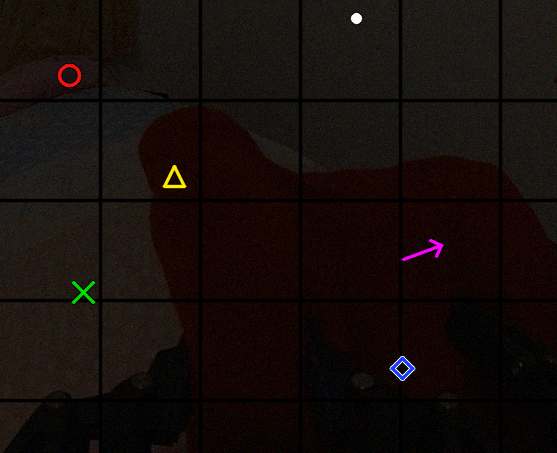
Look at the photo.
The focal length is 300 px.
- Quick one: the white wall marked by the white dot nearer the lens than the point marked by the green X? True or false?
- False
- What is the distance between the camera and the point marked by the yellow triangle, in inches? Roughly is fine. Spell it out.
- Five inches
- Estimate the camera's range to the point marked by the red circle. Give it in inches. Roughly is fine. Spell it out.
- Thirty-three inches
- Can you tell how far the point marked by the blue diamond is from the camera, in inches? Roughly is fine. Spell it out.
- Four inches
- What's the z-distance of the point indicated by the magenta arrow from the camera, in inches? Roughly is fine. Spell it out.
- Five inches
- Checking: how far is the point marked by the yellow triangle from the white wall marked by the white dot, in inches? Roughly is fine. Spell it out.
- Fifty inches
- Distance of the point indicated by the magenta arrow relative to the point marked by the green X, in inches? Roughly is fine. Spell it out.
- Ten inches
